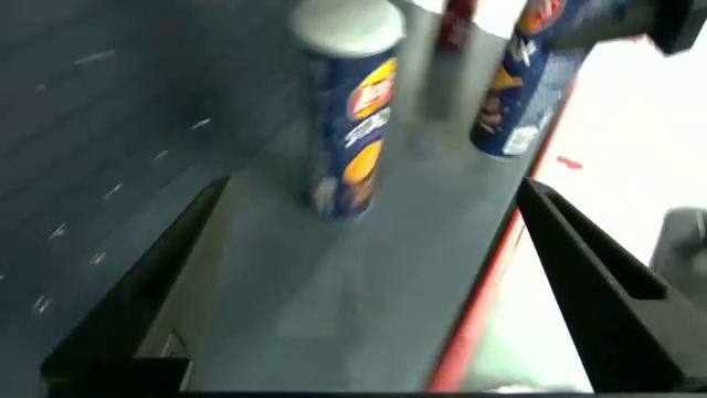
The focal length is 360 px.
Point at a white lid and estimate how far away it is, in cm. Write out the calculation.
Position in the image: (345, 28)
Edge pixels: (293, 28), (403, 28)
Apparent span = 403 − 293 = 110 px
True span ≈ 7.0 cm
Depth = focal length × true span ÷ apparent span = 360 × 7.0 ÷ 110 = 22.9 cm
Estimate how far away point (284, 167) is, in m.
0.42
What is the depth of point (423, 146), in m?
0.44
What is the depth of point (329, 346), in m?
0.31
